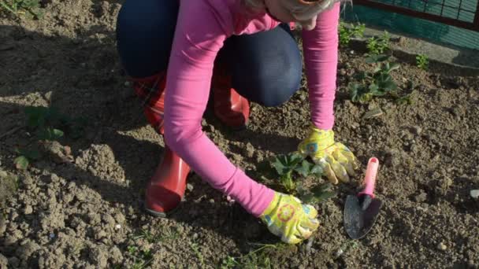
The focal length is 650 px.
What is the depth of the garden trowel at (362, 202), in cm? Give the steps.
Opposite edges: (378, 160), (350, 237)
Actual size: about 29.1 cm
Size in the image = sqrt((378 - 350)^2 + (237 - 160)^2) = 82 px
Depth = focal length * actual size / size in the image = 650 * 29.1 / 82 = 230.7 cm
